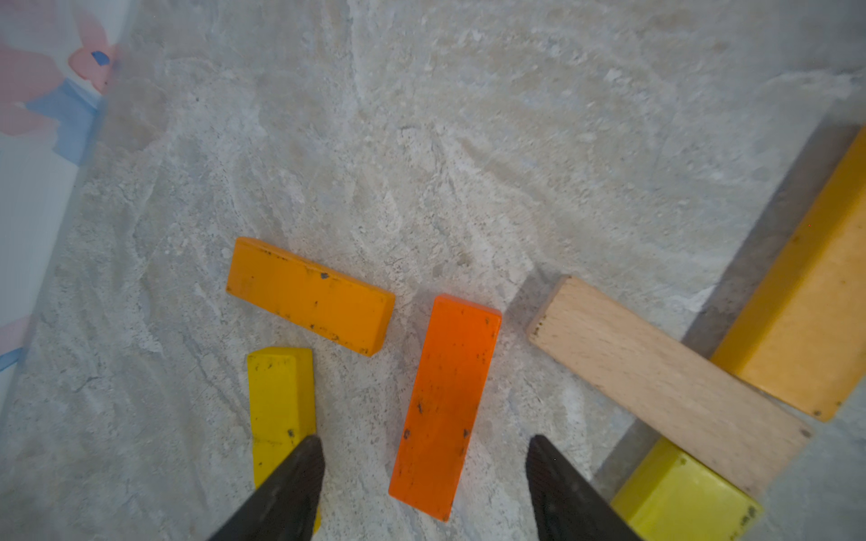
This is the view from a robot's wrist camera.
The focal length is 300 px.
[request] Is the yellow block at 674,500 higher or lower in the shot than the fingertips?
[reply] lower
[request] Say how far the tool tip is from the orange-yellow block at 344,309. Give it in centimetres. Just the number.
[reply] 7
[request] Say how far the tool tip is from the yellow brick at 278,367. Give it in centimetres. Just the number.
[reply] 9
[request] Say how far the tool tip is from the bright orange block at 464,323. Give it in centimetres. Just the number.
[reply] 5
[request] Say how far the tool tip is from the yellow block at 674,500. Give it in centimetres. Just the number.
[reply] 9
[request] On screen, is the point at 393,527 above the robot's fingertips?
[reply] no
